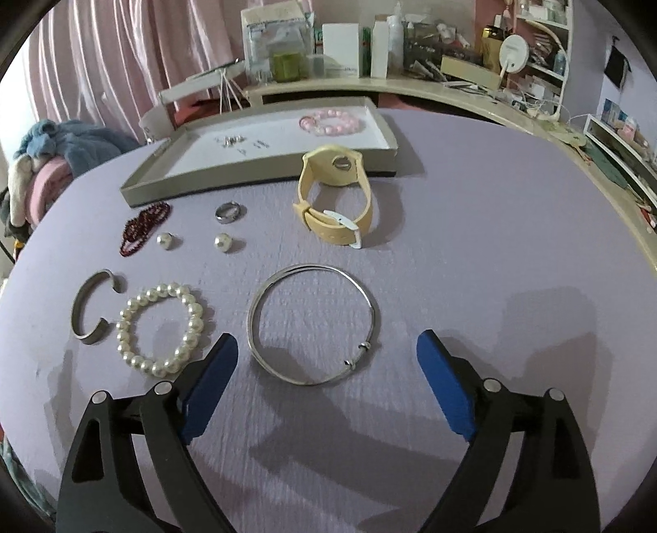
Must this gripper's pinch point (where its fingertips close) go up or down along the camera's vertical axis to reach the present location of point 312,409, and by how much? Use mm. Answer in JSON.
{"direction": "down", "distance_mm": 30}

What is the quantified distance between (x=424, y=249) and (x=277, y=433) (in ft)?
0.452

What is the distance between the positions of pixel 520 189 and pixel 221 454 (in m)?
0.327

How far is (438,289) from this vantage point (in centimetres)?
13.9

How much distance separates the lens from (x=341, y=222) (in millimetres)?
148

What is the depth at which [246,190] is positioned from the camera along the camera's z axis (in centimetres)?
21.2

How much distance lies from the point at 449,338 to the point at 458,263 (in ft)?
0.175

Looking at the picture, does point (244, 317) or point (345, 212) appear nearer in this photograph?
point (244, 317)

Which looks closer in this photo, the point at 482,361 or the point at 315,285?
the point at 482,361

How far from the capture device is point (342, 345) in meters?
0.123

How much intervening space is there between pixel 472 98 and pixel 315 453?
80.8 centimetres

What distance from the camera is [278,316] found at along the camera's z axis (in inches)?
5.31

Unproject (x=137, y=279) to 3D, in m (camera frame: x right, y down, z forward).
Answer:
(-0.149, 0.010, 0.158)

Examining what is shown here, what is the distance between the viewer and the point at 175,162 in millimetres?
278

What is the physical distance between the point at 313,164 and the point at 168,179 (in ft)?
0.472

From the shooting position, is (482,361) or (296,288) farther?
(296,288)

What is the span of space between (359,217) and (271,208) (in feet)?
0.262

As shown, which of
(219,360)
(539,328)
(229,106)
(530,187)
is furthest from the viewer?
(229,106)

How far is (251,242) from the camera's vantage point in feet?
0.560

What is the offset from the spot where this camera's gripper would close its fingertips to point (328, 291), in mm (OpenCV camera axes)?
(-1, -22, 14)

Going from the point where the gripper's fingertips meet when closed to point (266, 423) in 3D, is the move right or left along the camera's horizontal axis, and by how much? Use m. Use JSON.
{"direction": "left", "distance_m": 0.030}

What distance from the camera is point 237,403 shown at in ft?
0.346

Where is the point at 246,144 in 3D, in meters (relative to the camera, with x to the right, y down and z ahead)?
(-0.101, -0.152, 0.278)

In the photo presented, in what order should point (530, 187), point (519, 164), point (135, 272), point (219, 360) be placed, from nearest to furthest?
point (219, 360) < point (135, 272) < point (530, 187) < point (519, 164)

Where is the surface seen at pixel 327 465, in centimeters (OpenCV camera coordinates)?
(0.0, 8.8, 8.6)

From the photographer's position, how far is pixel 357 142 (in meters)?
0.257

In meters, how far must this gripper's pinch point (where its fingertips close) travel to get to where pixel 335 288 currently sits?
0.029
